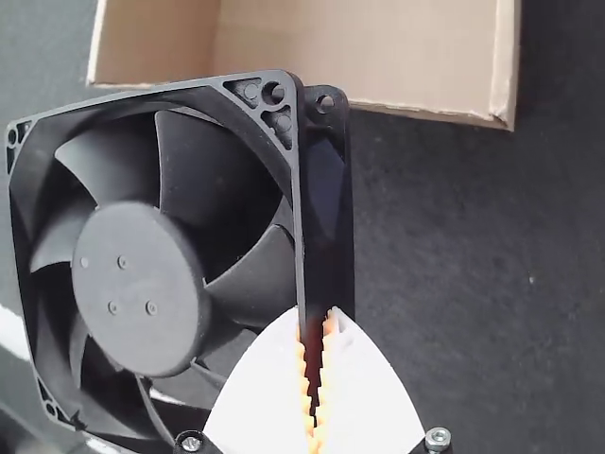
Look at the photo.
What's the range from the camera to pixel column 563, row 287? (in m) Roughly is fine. 0.22
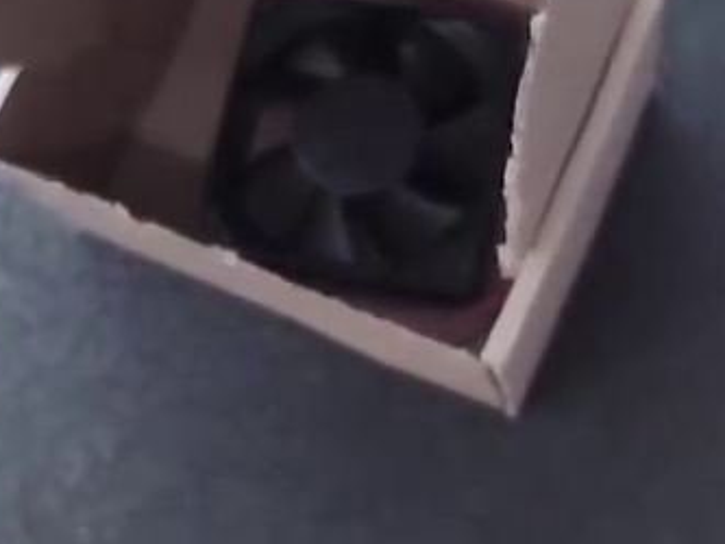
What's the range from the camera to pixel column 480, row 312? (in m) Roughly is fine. 0.39
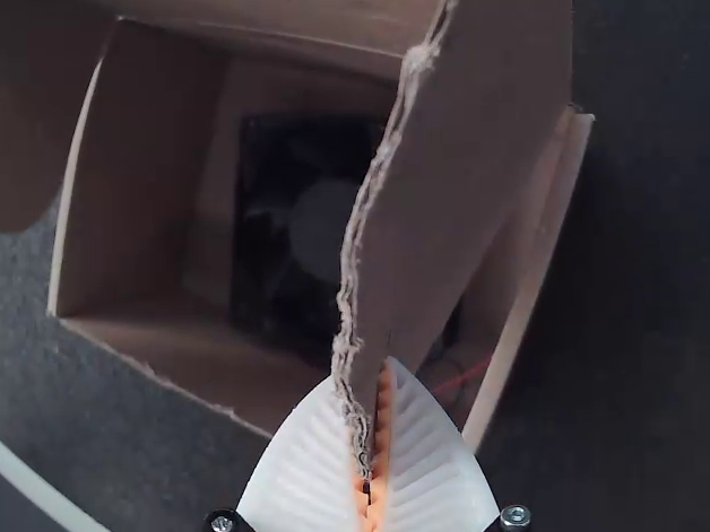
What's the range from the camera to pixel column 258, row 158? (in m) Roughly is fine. 0.25
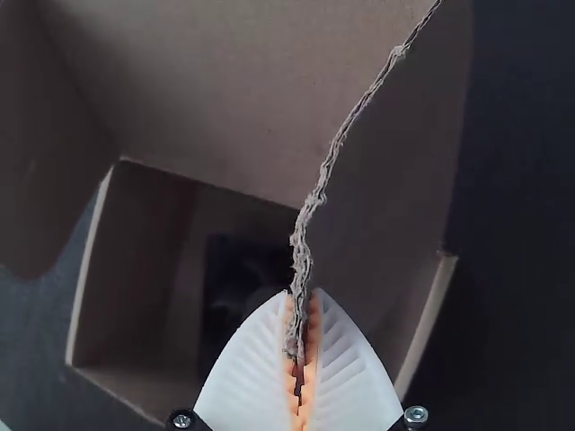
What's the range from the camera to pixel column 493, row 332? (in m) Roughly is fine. 0.25
